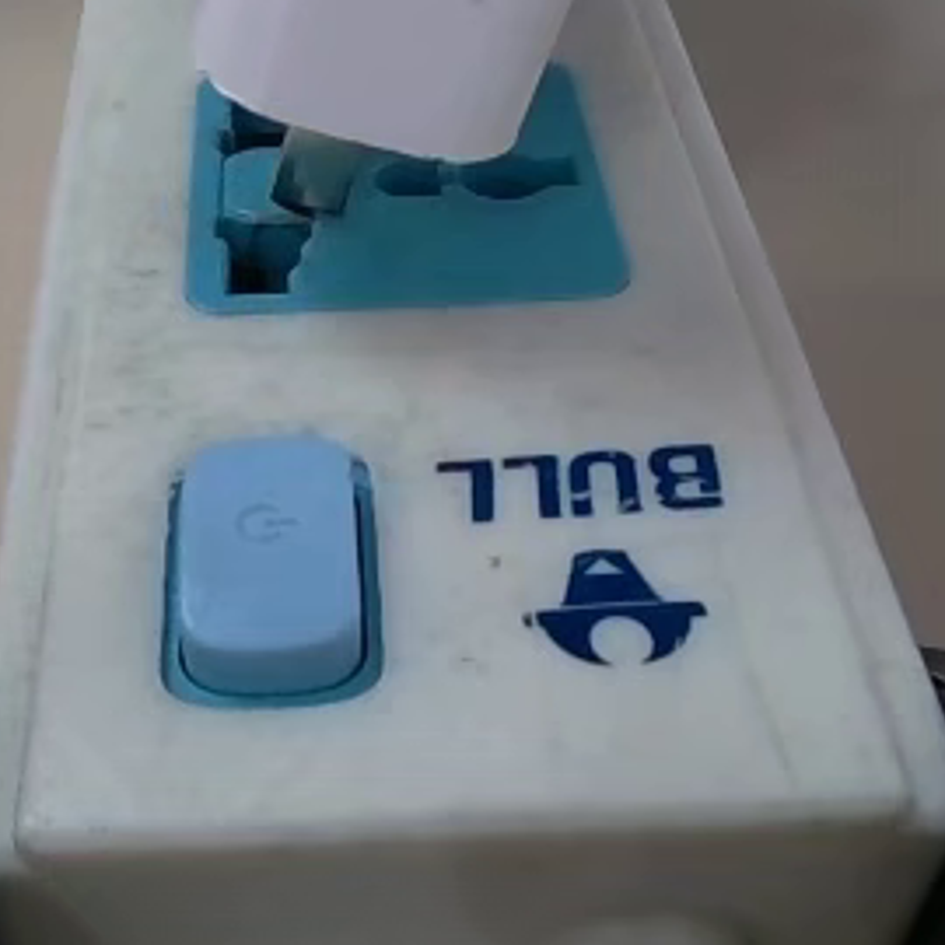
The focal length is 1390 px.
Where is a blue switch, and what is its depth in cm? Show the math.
Pixel: (271, 617)
Endpoints: (169, 567), (365, 567)
Span in pixels = 365 - 169 = 196 px
Actual span ~ 1.1 cm
Distance from the camera = focal length * actual span / span in pixels = 1390 * 1.1 / 196 = 7.8 cm
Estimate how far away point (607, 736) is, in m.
0.07
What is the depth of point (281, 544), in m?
0.08
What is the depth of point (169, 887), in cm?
7.2
